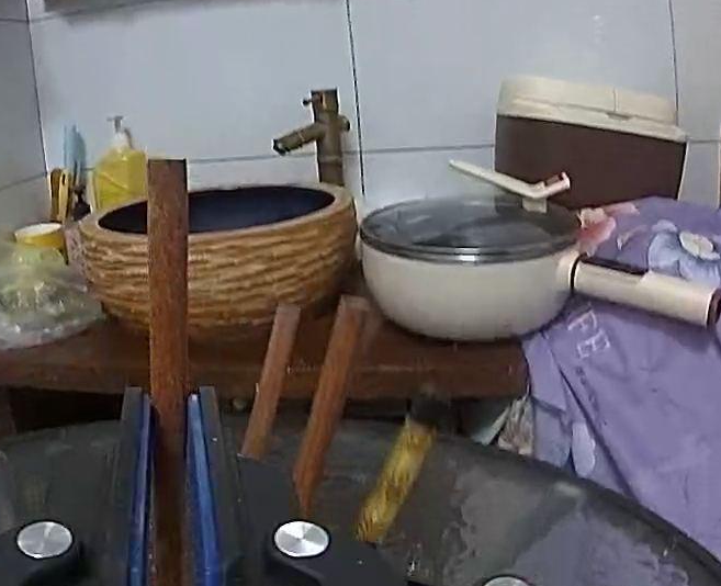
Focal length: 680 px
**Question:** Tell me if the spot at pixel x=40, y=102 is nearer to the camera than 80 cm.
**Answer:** no

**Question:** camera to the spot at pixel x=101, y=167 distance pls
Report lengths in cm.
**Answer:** 108.5 cm, roughly.

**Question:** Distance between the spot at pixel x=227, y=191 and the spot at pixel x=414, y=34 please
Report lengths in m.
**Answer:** Close to 0.413 m.

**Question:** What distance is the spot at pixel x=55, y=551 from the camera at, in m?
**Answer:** Looks like 0.072 m.

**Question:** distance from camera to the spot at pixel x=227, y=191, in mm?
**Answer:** 1067 mm.

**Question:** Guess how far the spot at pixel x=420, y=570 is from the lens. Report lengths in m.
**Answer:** Its depth is about 0.441 m.

